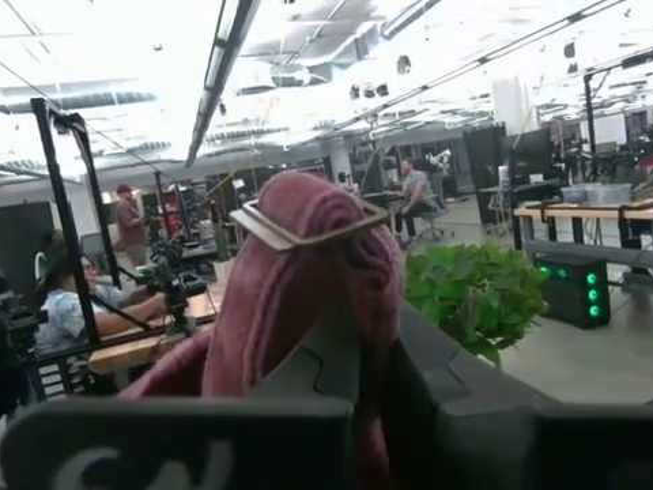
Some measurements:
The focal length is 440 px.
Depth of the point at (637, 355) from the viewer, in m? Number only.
2.631
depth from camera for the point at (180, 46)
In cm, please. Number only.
452.2
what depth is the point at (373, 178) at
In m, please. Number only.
5.180
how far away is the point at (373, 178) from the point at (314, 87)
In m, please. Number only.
1.255
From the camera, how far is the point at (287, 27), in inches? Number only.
184.8
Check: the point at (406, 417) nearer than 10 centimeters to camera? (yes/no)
Yes
